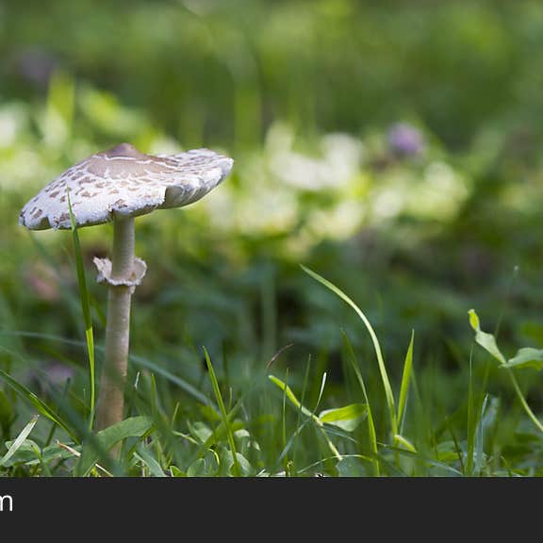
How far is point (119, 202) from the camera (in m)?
1.573
